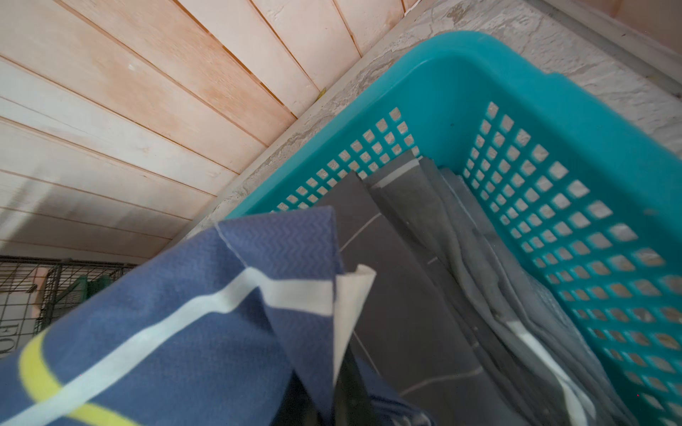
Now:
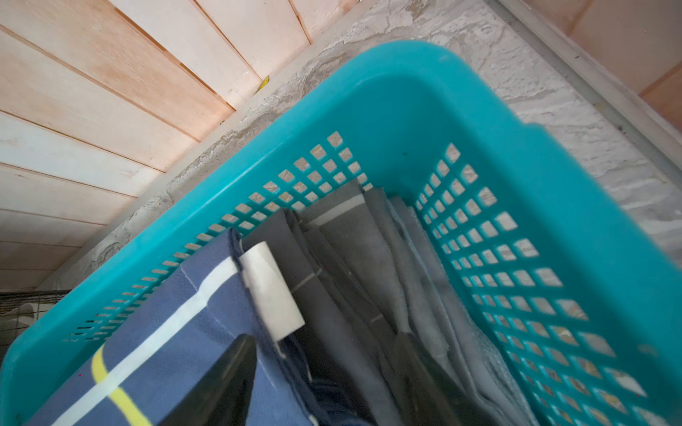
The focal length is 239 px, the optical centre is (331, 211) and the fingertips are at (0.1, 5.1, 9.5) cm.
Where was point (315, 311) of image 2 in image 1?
[377, 247]
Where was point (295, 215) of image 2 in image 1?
[360, 179]
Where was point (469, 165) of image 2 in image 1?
[506, 115]
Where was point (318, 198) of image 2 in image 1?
[378, 168]
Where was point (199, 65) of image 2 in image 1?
[273, 83]
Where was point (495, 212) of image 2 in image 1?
[530, 148]
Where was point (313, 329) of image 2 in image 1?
[377, 261]
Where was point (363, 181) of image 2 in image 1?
[416, 153]
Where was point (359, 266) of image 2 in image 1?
[415, 220]
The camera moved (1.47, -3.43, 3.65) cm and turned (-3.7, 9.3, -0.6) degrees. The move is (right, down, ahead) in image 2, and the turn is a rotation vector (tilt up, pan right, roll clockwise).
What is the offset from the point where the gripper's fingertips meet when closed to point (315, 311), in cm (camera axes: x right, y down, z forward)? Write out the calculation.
In image 1: (377, 247)
Lens distortion: small
Corrected for the turn = (377, 247) rotated by (3.7, -9.3, 0.6) degrees = (337, 231)
Parallax in y = 231 - 311 = -80 px
Pixels from centre = 231 - 211 = 20 px
Depth = (focal length × move down - pixels from centre × move ahead) / parallax = (239 × (-3.43) - 20 × 3.65) / (-80) = (-819.77 - 73) / (-80) = -892.77 / (-80) = 11.2 cm
Right of the camera ≈ -0.8 cm
Down from the camera ≈ 4.4 cm
Offset = (right, down, depth) - fingertips = (-0.8, 4.4, 11.2) - (0.1, 5.1, 9.5) = (-0.9, -0.7, 1.7) cm
Is that point where the fingertips would close? no
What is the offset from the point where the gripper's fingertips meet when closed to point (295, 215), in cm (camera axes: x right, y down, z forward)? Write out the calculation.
In image 1: (360, 179)
Lens distortion: small, but non-square pixels can throw off triangulation
Depth by eye ≈ 14.1 cm
Right of the camera = (x - centre x) × depth / focal length = (295 - 331) × 14.1 / 239 = -2.1 cm
Down from the camera = (y - centre y) × depth / focal length = (215 - 211) × 14.1 / 239 = 0.2 cm
Offset = (right, down, depth) - fingertips = (-2.1, 0.2, 14.1) - (0.1, 5.1, 9.5) = (-2.2, -4.9, 4.6) cm
Is that point where the fingertips would close? no
